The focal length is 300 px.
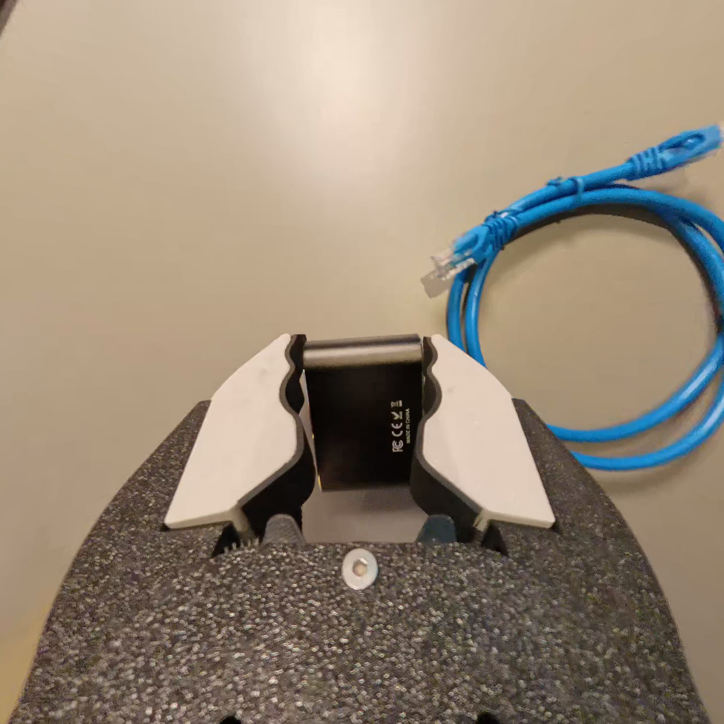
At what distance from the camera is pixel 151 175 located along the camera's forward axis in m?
0.17

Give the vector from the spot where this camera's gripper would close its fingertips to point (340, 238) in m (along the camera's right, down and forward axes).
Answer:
(-0.011, -0.056, 0.019)

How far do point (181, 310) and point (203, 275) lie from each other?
0.02 meters

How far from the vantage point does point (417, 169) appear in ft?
0.52

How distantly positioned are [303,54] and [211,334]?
6.16 inches

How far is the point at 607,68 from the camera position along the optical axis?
151 millimetres

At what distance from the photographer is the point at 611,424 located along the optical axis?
0.16 metres

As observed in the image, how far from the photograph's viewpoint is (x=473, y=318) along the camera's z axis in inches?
5.85

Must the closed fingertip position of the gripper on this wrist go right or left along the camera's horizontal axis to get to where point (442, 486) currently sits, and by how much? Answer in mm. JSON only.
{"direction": "right", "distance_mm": 18}

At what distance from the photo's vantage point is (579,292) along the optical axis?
0.512ft

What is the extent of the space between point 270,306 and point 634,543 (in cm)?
16.2

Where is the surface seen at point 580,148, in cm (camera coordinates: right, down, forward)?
(11.1, -10.8, 15.3)

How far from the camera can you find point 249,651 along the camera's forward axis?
0.04 metres

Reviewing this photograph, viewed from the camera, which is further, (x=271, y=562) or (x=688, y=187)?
(x=688, y=187)

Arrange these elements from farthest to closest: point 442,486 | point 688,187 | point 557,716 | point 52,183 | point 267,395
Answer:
point 52,183
point 688,187
point 267,395
point 442,486
point 557,716

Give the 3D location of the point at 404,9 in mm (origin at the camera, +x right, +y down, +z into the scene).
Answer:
(22, -182, 156)

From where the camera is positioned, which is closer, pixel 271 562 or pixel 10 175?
pixel 271 562

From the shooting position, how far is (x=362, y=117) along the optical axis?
160 mm

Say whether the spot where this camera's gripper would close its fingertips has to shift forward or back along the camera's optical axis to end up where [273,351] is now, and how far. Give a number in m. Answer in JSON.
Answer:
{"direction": "back", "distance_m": 0.031}

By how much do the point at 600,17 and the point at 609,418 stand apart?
0.20 m

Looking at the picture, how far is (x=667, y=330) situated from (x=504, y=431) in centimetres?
14.2

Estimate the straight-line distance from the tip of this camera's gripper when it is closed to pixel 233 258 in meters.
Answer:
0.09

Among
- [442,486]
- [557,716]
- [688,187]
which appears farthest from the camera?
[688,187]

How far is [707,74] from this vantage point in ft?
0.49

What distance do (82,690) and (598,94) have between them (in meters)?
0.26

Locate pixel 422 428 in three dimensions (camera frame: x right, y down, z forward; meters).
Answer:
(0.016, 0.018, 0.081)

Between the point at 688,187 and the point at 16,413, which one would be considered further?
the point at 16,413
